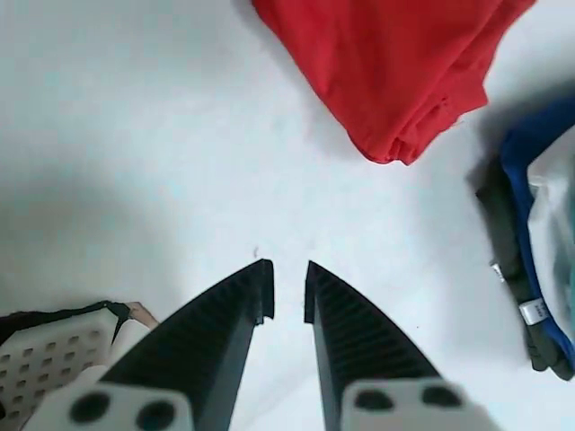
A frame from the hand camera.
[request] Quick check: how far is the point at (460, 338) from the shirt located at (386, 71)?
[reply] approx 17 centimetres
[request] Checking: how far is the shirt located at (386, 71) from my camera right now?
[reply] Estimated at 18 centimetres.
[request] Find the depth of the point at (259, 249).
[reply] Roughly 22 centimetres.
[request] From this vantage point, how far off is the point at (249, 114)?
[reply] About 21 centimetres.
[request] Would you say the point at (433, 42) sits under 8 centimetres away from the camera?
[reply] no
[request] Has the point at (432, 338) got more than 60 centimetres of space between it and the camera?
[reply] no
